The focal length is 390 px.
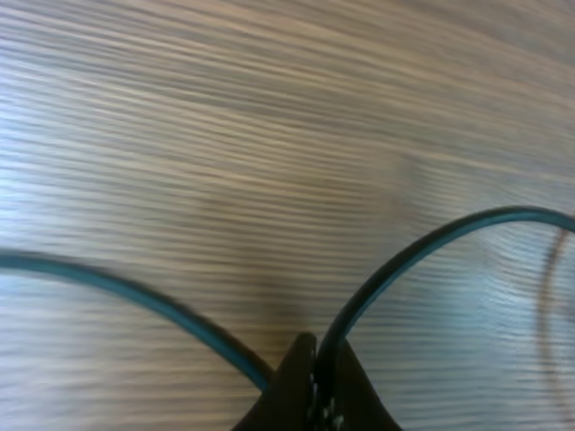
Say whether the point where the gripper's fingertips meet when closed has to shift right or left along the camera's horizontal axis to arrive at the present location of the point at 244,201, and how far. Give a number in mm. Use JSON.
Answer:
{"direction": "left", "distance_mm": 19}

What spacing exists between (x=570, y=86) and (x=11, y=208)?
189mm

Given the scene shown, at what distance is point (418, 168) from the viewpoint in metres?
0.122

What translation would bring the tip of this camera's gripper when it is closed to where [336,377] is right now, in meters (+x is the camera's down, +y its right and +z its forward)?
(-0.005, 0.000, -0.026)

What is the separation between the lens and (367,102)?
0.118 meters

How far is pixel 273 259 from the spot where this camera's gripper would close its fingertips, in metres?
0.028

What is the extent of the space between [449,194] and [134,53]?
101mm

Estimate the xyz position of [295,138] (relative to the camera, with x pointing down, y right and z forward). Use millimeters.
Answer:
(-22, 3, 111)

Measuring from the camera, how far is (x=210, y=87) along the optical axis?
0.347 ft

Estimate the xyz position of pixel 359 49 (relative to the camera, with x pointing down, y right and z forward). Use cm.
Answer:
(-5.2, 2.3, 11.9)

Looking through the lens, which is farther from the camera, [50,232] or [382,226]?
[382,226]

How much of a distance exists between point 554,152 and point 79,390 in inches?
6.68

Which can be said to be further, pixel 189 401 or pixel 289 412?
pixel 189 401

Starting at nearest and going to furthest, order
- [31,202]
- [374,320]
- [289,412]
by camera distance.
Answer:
[289,412], [31,202], [374,320]

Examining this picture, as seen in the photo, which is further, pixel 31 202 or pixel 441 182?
pixel 441 182

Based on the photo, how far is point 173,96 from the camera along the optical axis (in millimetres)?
103

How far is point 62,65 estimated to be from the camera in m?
0.097

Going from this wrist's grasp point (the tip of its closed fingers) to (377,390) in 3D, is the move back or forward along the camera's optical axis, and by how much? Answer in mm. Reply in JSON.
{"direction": "forward", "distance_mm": 18}

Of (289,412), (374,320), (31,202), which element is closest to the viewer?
(289,412)

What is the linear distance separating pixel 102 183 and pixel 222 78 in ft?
0.134

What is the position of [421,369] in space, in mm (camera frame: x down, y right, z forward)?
(48, 42, 117)

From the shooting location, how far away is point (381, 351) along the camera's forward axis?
11.4 centimetres

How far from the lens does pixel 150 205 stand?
10.0 cm

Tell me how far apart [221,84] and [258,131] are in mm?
16

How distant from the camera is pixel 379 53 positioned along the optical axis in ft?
0.396

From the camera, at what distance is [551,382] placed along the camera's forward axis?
0.131m

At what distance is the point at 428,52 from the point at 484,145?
38 mm
